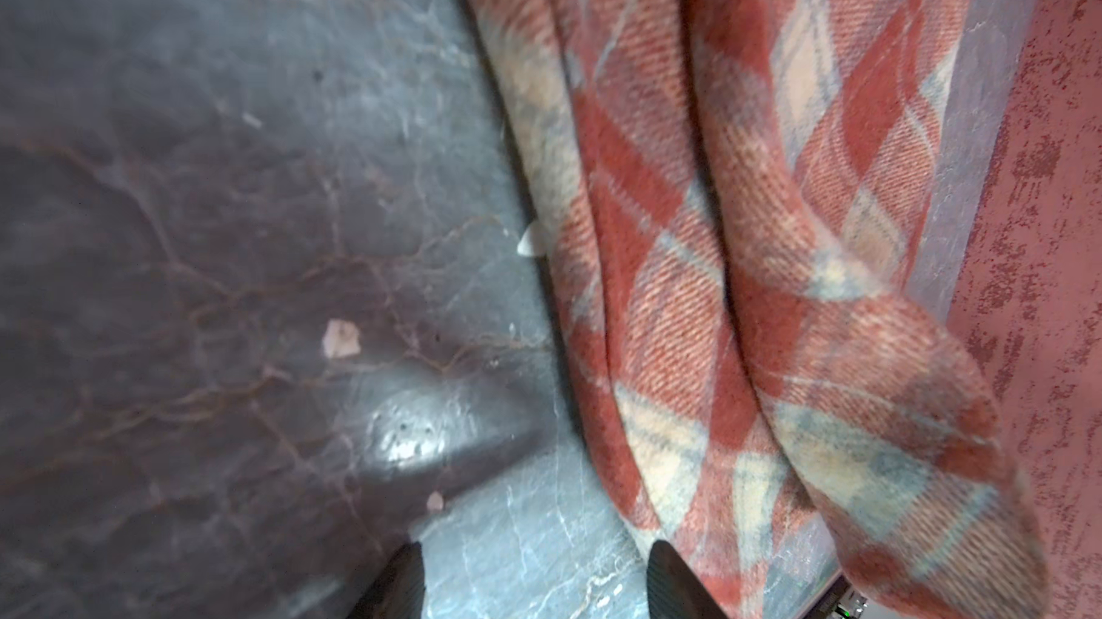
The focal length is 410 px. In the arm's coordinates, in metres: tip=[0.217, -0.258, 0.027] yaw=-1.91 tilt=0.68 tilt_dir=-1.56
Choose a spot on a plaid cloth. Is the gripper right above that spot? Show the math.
Plaid cloth: at (727, 109)
Going straight down, the gripper lands at: (486, 521)
Offset right in the picture ≈ 0.057 m
Offset up in the picture ≈ 0.097 m
Picture right, in the arm's axes = (cos(yaw), sin(yaw)) = (cos(-1.91), sin(-1.91)) = (-0.333, -0.943)
Picture up, in the arm's axes = (-sin(yaw), cos(yaw)) = (0.943, -0.333)
Move = offset right × picture right + offset up × picture up = 0.057 × (-0.333, -0.943) + 0.097 × (0.943, -0.333) = (0.072, -0.086) m
Target = tip + move = (0.217, -0.258) + (0.072, -0.086) = (0.289, -0.344) m
Distance to move = √(0.072² + (-0.086)²) = 0.112 m
Lined up (within 0.02 m)? 0.112 ≥ 0.02, so no
